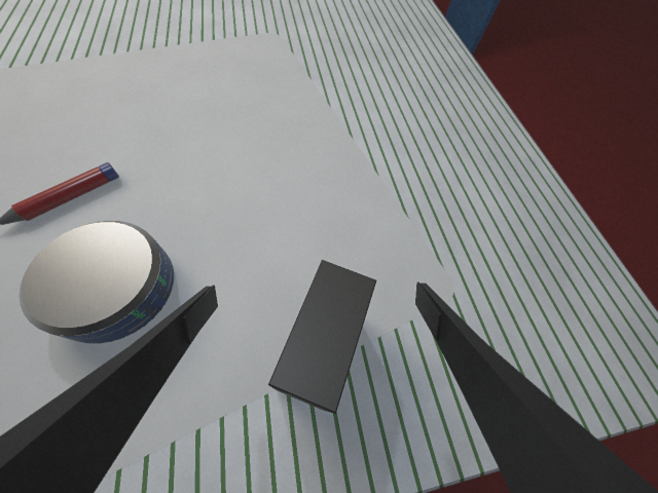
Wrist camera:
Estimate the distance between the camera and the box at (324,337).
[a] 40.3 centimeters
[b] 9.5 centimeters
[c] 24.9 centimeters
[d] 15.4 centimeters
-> [d]
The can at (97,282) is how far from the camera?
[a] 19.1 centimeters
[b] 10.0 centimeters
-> [a]
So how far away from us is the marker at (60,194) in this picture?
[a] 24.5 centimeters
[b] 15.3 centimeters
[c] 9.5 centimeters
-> [a]
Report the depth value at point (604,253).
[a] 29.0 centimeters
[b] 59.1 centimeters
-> [a]
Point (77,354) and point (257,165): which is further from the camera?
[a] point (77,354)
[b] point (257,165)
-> [b]
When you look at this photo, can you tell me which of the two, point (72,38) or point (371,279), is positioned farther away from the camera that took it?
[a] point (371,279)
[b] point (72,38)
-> [b]
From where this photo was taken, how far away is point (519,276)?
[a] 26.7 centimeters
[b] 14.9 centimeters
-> [a]
